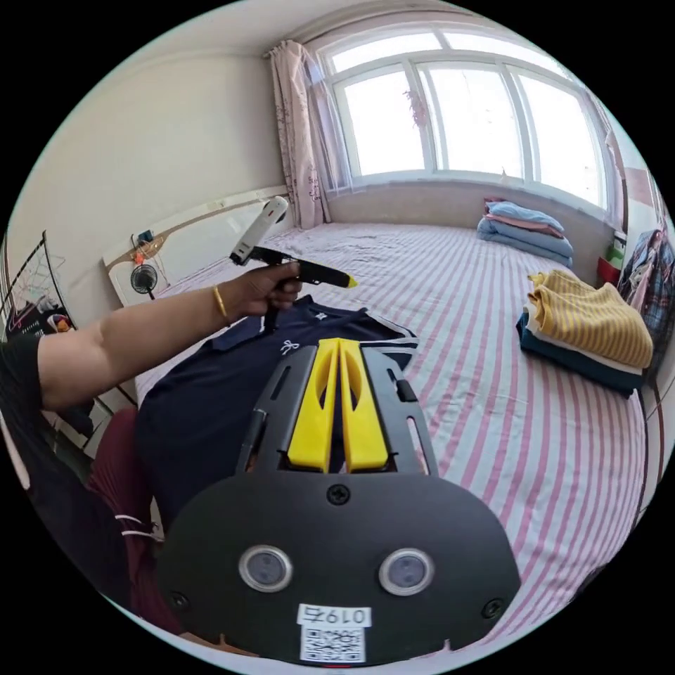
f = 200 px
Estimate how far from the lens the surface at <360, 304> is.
approx. 0.68 metres

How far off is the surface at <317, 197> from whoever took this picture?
approx. 2.19 metres

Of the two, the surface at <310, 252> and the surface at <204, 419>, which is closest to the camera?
the surface at <204, 419>

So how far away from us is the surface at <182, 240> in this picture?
approx. 1.51 metres

